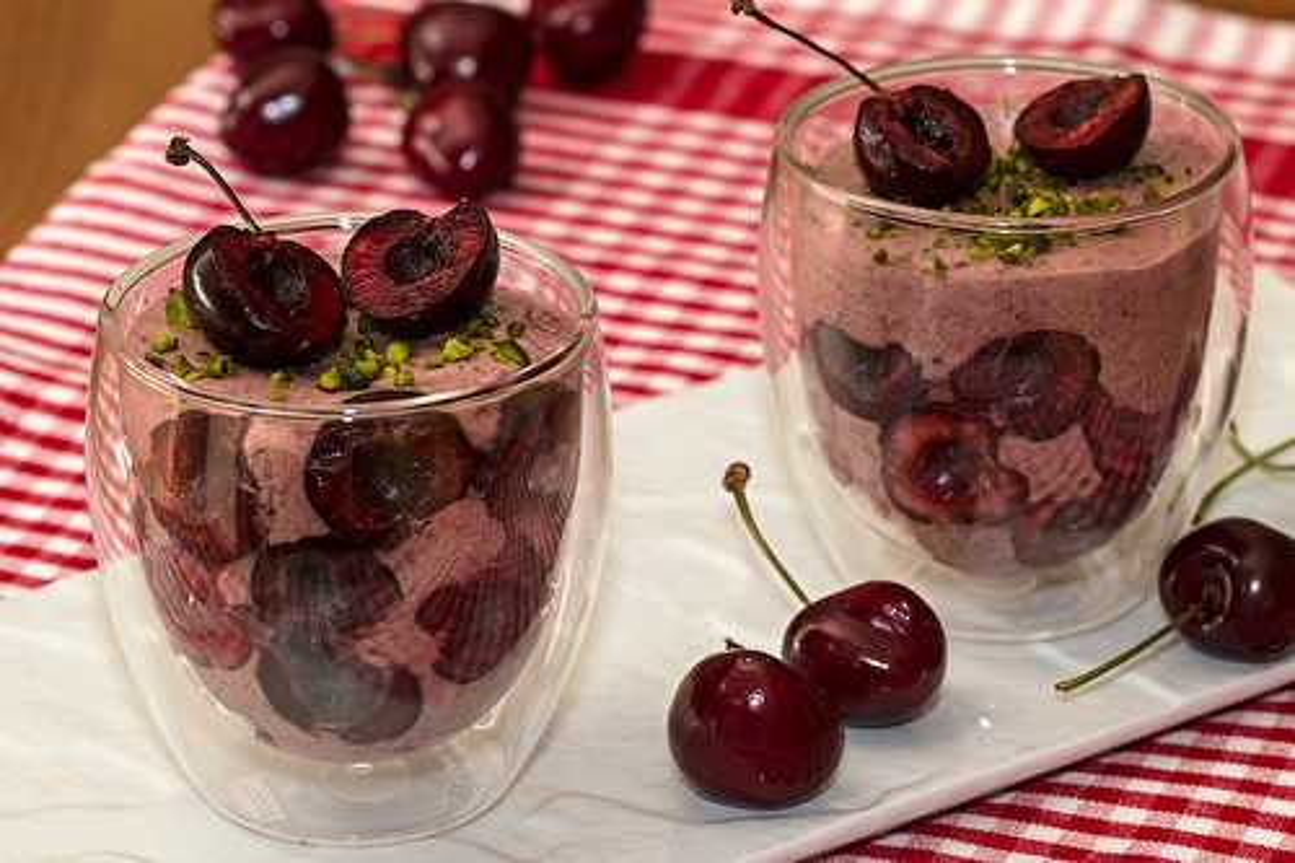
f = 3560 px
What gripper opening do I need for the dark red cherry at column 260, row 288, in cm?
2.1cm

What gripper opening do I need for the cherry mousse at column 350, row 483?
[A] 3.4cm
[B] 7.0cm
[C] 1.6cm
B

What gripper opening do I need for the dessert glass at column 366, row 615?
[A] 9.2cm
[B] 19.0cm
A

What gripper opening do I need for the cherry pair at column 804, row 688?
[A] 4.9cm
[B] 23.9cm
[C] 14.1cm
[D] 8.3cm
A

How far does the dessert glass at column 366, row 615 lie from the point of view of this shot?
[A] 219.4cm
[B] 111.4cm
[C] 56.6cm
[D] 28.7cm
C

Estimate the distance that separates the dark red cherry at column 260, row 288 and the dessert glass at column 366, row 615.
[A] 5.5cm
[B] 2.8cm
A

